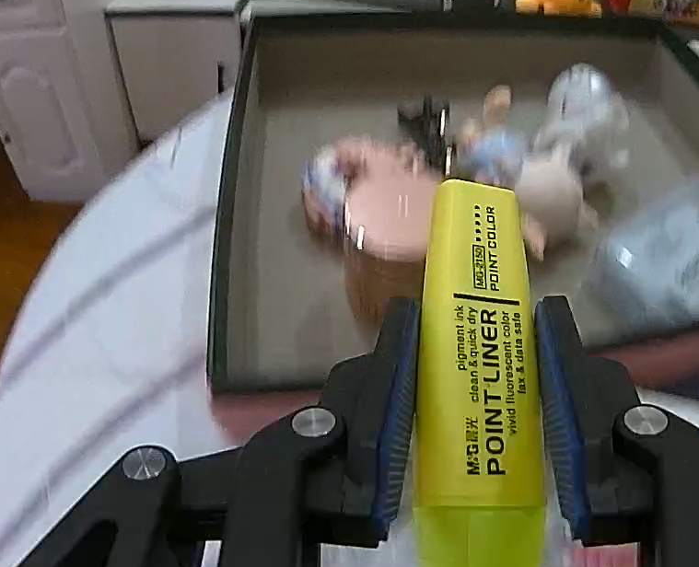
1. Distance of the spot at pixel (551, 115) from the lens, in m?
0.274 m
2. If you measured straight from the spot at pixel (551, 115) to the spot at pixel (285, 388) with a ruler, what would you get, in m?
0.200 m
3. Taking depth into account, what's the distance between the spot at pixel (482, 489) and the spot at pixel (47, 179), in m?
1.371 m
4. Give me the depth of the spot at pixel (47, 179). Measure in m.
1.215 m
